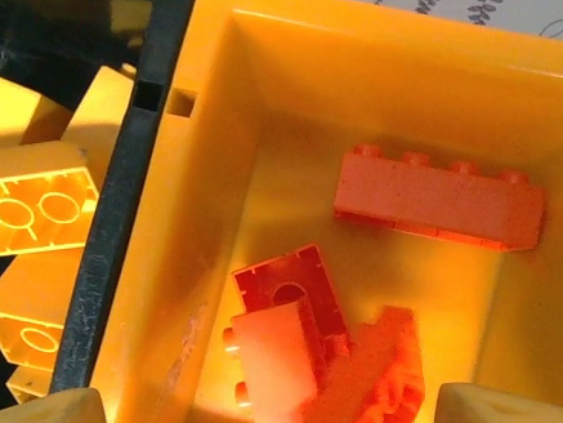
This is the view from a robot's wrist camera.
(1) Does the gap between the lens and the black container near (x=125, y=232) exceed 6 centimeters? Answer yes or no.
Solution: yes
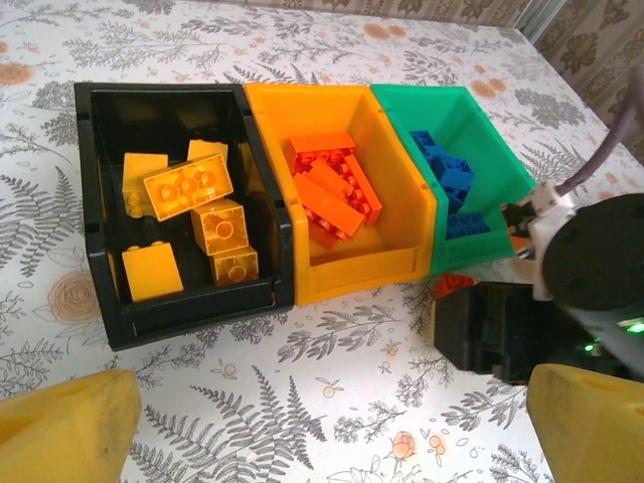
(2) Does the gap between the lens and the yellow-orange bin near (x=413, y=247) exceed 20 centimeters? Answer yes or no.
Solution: yes
